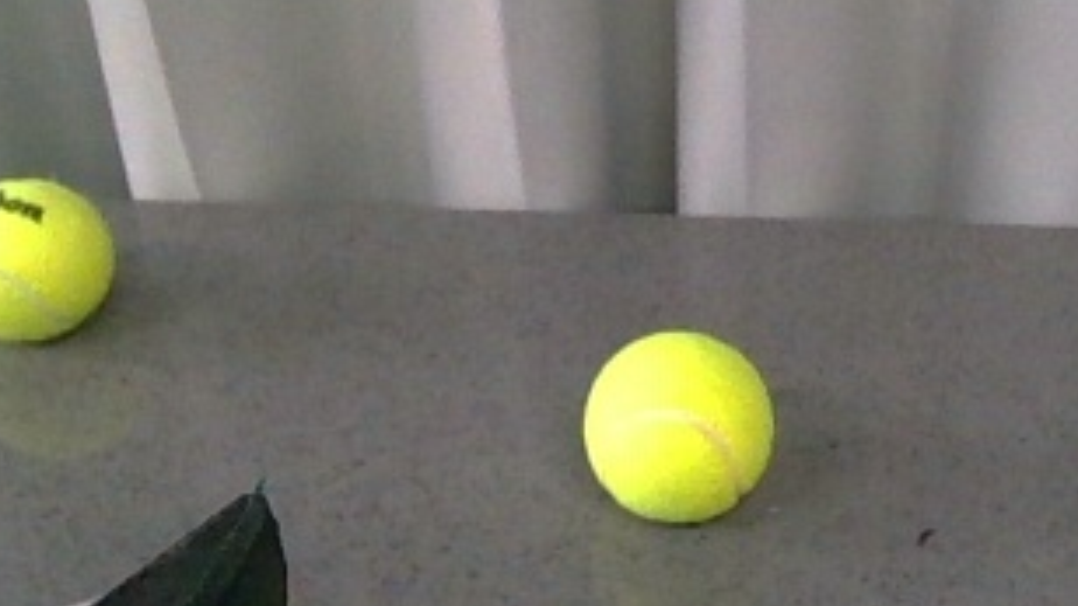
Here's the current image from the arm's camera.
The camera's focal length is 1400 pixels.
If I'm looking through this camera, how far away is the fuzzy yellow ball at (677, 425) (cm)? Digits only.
46.9

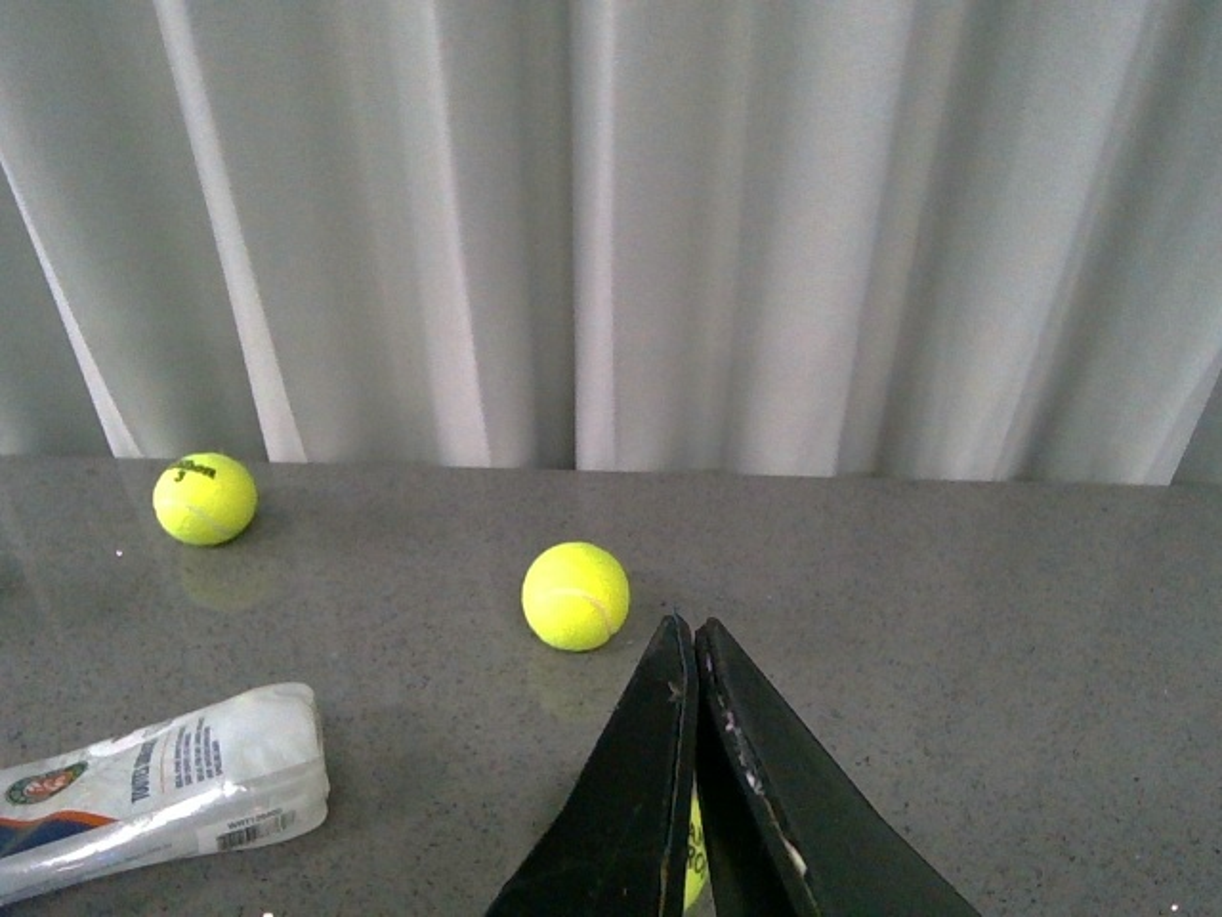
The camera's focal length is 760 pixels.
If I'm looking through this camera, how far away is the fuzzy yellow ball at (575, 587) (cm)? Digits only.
45.1

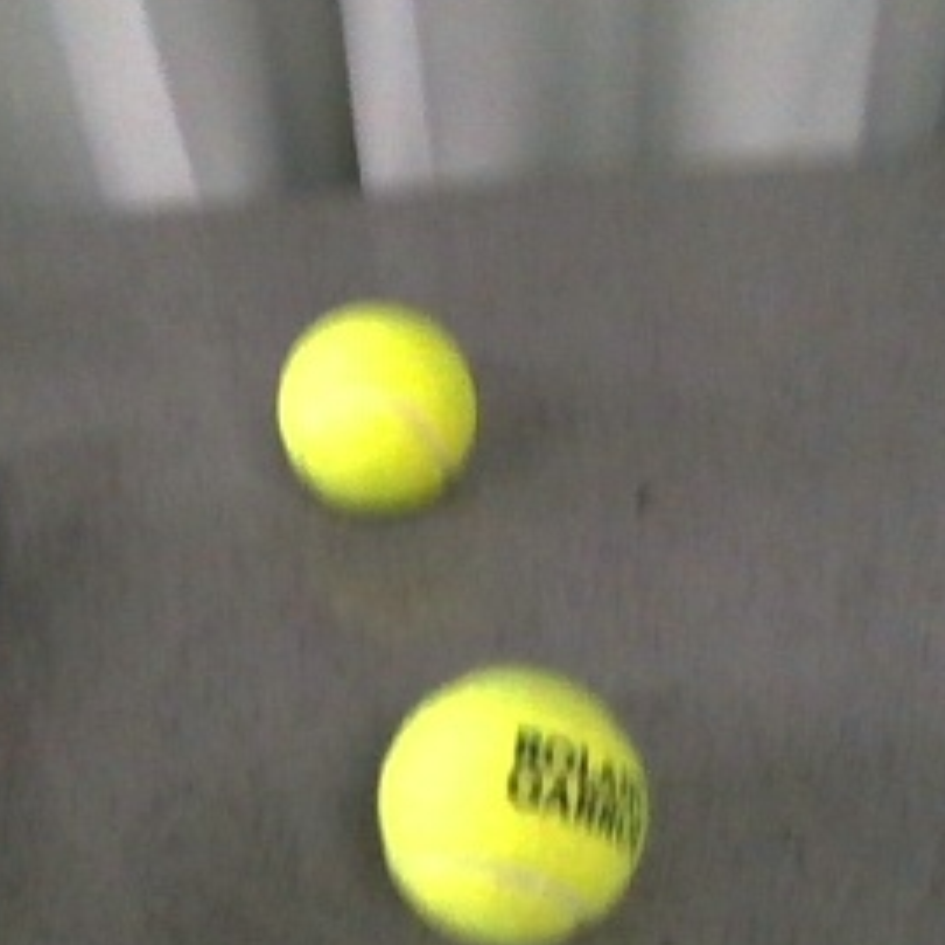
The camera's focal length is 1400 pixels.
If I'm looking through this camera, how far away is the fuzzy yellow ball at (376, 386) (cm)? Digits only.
44.3

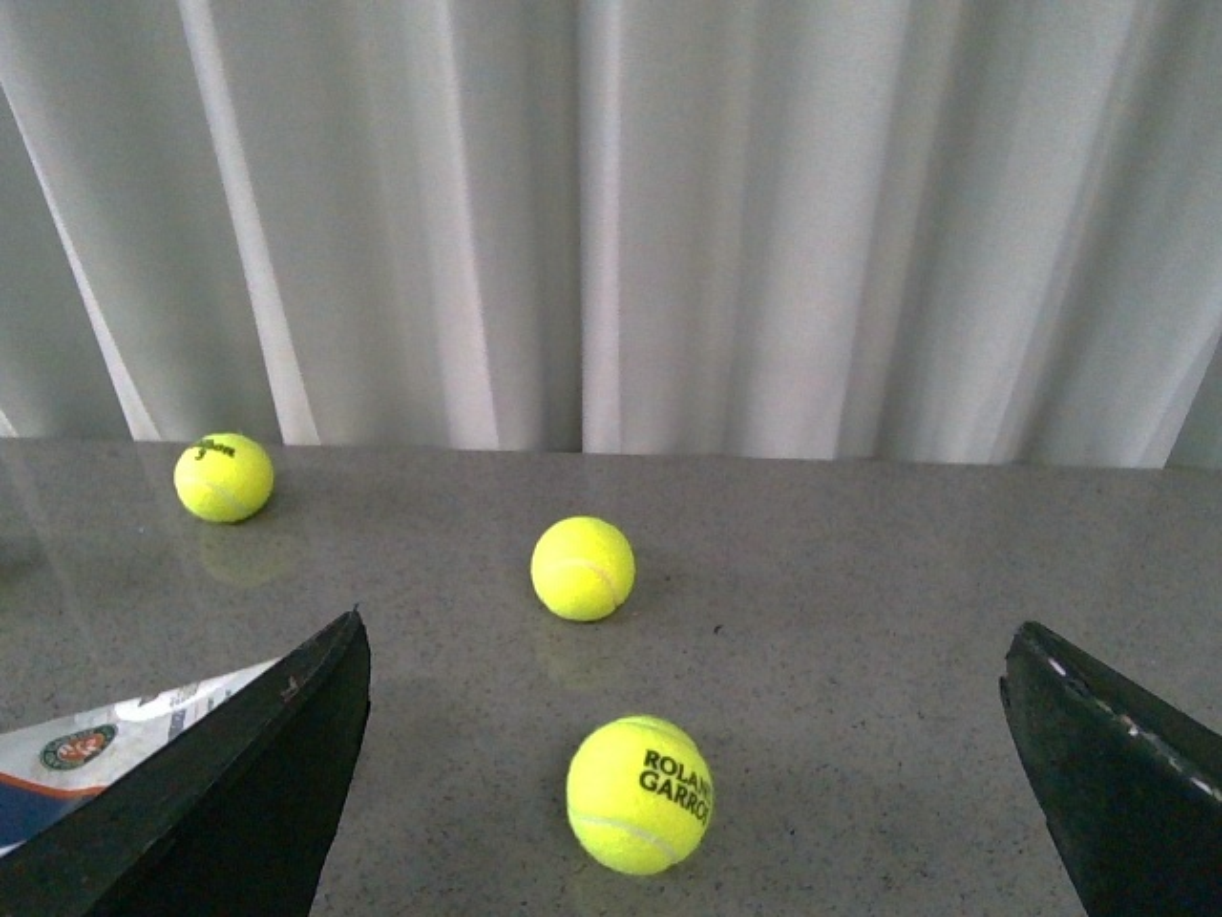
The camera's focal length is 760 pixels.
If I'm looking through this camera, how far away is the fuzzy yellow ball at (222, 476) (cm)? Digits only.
56.4

